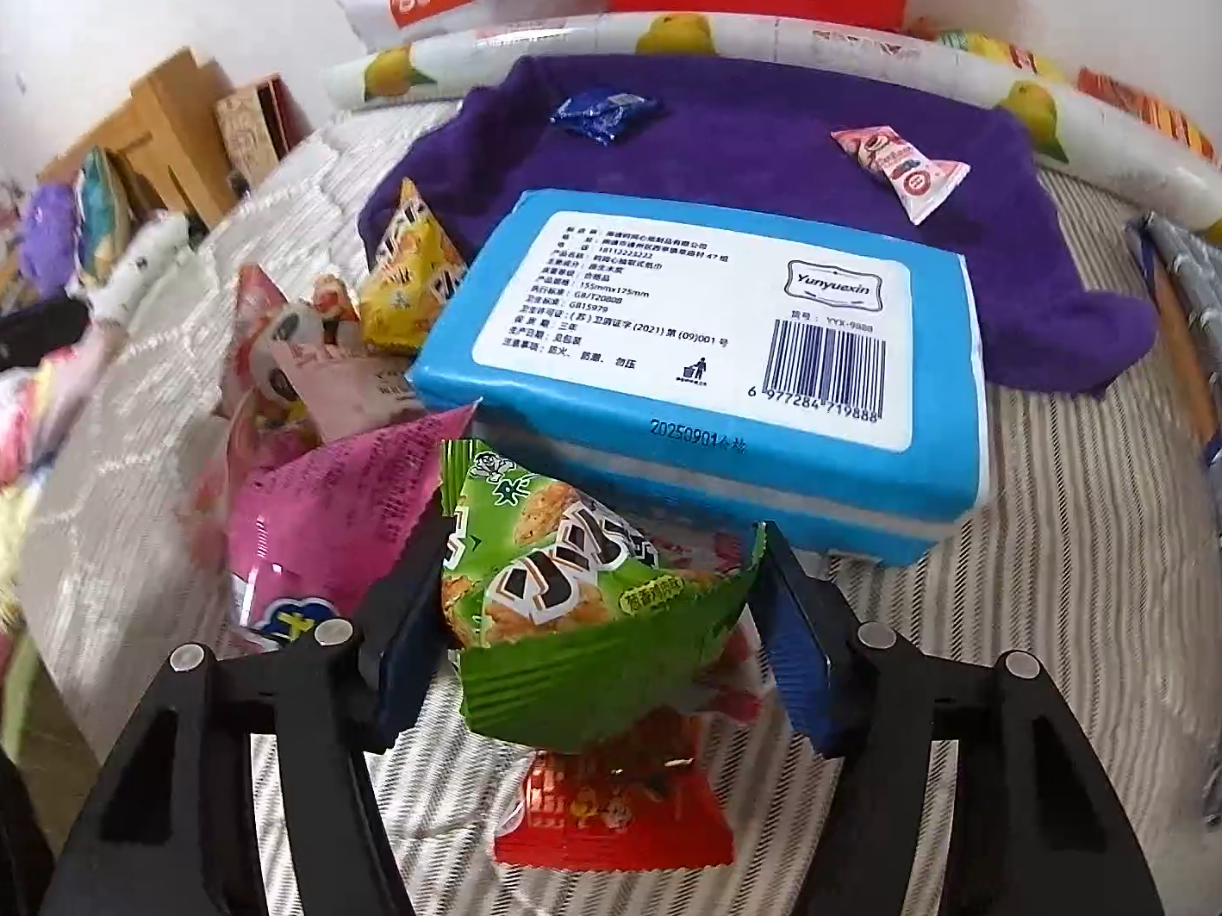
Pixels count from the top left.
Q: Do you know how wide the blue-and-white box is? Answer in centimeters. Format: JSON
A: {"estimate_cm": 9.6}
Q: which one is more distant the blue-and-white box or the green snack packet
Format: JSON
A: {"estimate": "blue-and-white box"}
